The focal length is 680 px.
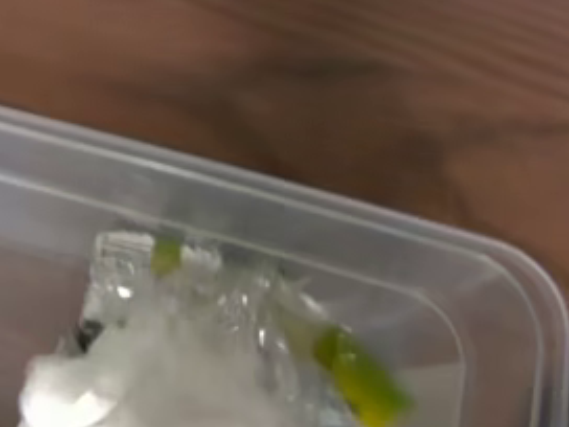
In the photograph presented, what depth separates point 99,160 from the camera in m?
0.167

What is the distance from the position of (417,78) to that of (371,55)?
0.021 metres

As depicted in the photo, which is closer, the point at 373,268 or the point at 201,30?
the point at 373,268

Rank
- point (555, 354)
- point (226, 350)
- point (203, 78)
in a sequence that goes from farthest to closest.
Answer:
point (203, 78) → point (226, 350) → point (555, 354)

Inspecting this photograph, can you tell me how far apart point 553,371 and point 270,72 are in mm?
167

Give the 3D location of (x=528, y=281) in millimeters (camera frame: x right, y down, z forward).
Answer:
(52, 15, 161)

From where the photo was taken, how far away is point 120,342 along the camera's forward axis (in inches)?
6.93

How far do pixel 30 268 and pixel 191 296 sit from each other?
82 mm

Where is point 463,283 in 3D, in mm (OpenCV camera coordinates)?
(40, 16, 168)

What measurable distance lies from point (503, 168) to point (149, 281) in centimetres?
16.1

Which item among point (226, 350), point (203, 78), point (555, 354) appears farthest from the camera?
point (203, 78)

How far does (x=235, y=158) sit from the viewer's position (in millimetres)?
267

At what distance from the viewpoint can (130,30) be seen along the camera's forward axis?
277mm

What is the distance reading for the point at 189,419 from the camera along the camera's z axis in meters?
0.170

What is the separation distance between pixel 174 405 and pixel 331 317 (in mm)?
49

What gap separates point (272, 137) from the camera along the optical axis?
0.273 m

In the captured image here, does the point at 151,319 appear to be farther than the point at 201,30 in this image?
No

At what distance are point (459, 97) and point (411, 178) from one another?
0.043 m

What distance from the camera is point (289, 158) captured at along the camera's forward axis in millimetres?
271

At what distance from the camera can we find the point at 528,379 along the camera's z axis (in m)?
0.160

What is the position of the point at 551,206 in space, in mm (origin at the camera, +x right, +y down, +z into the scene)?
(100, -3, 284)

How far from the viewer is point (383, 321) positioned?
187 millimetres

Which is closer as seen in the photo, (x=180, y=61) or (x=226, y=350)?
(x=226, y=350)
